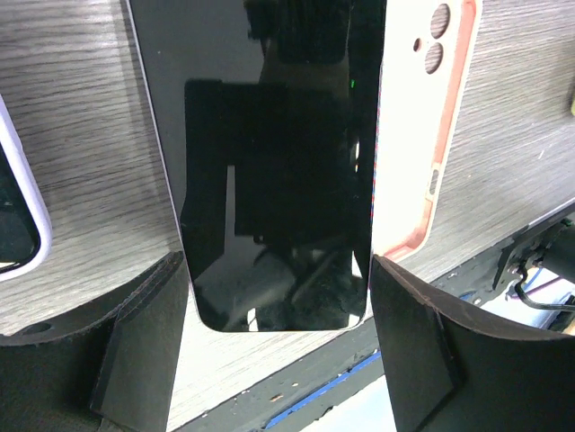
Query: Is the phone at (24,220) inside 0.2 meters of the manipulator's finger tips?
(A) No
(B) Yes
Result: (B)
